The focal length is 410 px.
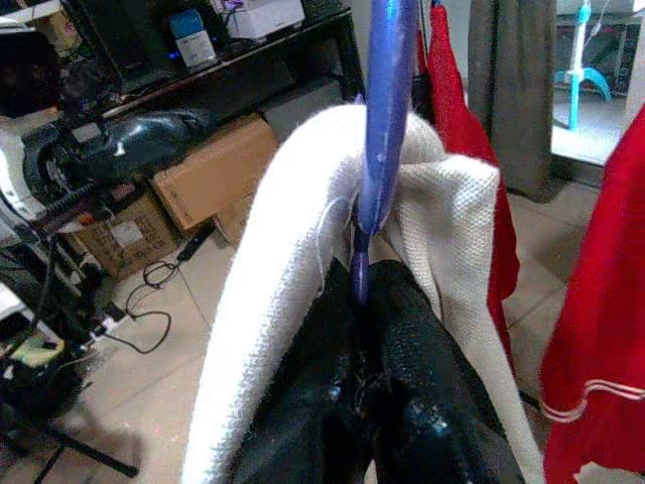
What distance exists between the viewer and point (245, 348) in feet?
0.20

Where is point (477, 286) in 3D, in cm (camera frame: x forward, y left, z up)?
(8.6, -3.3, -1.0)

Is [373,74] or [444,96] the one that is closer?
[373,74]

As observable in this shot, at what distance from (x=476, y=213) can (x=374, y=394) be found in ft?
0.12

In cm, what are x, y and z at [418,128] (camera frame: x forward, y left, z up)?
(7.4, -1.8, 2.0)

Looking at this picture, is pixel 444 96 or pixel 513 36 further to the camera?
pixel 513 36

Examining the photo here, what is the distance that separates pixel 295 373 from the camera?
0.207ft

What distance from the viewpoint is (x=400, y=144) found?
0.06 meters

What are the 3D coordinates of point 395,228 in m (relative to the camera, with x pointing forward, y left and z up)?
(0.085, -0.015, 0.002)

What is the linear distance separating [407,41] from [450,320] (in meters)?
0.06

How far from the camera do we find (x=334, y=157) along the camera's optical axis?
67 millimetres

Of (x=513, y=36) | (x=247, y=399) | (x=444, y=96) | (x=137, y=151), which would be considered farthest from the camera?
(x=513, y=36)

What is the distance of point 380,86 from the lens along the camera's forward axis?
0.06m

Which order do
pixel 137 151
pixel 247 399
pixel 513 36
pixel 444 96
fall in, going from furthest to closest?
pixel 513 36 → pixel 444 96 → pixel 137 151 → pixel 247 399

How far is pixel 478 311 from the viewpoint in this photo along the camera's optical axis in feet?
0.29

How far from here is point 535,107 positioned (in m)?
1.04

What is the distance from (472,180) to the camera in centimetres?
7.4

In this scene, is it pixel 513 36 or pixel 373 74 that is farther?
pixel 513 36

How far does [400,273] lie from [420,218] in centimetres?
1.4

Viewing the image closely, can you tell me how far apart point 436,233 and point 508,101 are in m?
1.14

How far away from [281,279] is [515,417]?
0.278 ft

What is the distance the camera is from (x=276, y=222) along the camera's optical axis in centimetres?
6.5
